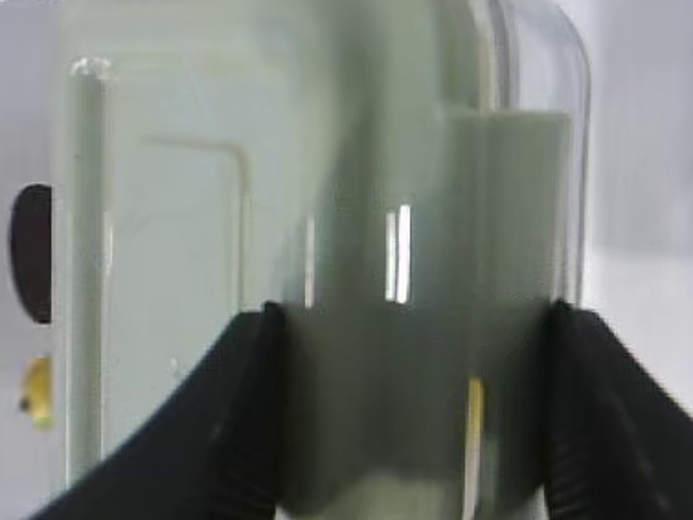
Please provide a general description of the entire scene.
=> Two dark gripper fingers extend from the bottom of the view on either side of a blurred, pale green object. A pale green panel with a raised, rounded rectangular rim lies to the left, and a clear, rounded edge is visible to the right. A dark oval object and a small yellow object appear at the left edge against a light surface.
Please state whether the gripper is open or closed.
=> Open, with its fingers apart
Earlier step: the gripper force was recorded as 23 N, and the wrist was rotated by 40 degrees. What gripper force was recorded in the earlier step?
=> 23 N
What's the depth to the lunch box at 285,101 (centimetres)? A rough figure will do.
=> 11 cm
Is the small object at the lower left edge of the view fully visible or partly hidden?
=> It is partly hidden behind the pale green panel.
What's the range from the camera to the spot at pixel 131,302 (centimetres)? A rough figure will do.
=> 15 cm
